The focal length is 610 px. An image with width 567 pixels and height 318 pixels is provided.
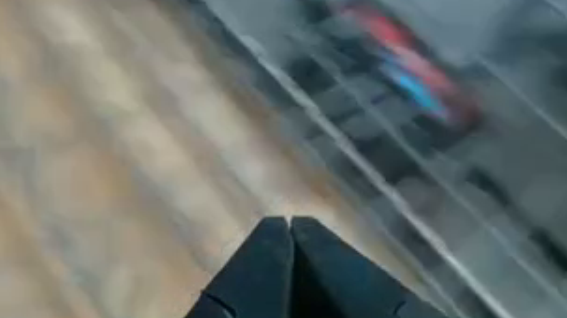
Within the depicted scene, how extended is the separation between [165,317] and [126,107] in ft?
0.59

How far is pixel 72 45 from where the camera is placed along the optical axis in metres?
0.52

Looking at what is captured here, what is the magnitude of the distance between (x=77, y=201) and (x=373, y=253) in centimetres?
22.6

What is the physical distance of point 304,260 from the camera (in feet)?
0.29

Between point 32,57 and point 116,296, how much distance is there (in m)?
0.22

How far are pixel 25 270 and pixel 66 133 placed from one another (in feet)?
0.38

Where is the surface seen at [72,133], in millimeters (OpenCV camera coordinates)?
(-164, -20, 462)

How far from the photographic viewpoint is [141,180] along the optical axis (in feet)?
1.50

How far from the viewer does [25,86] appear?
47.5cm

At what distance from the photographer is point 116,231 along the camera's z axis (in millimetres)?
425

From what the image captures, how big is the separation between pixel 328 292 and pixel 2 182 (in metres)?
0.40

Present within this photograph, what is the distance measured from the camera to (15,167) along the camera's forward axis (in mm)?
430

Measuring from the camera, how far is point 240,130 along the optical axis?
51.5cm

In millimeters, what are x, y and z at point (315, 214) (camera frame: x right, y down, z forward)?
(24, 43, 485)

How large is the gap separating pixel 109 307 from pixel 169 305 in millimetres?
39

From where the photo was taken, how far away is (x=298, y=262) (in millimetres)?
88

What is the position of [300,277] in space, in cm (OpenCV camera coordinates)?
(0.2, 1.7, 8.7)

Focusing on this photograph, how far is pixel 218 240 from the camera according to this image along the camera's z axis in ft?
1.46
